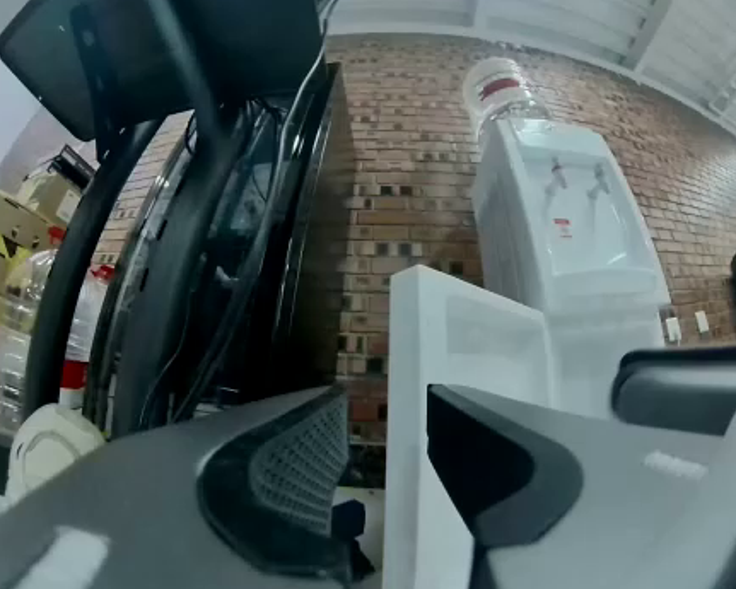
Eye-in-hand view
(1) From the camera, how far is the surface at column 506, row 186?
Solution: 44.7 cm
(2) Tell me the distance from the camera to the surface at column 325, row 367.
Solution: 57.1 cm
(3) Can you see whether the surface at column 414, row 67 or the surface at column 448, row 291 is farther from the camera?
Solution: the surface at column 414, row 67
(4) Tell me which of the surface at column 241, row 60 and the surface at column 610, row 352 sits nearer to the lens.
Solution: the surface at column 241, row 60
